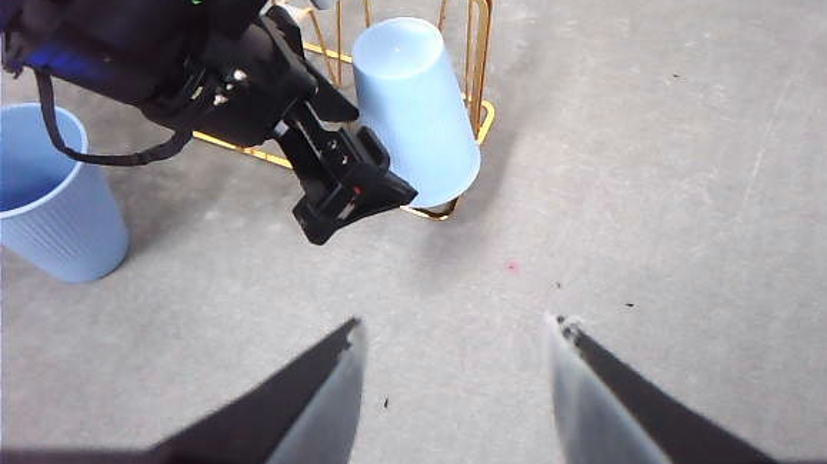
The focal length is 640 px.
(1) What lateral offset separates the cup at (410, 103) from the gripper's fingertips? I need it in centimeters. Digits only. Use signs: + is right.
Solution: -3.3
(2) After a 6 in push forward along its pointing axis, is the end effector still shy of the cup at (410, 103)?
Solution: yes
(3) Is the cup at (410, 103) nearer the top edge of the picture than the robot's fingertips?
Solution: yes
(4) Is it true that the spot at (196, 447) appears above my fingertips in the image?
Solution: no
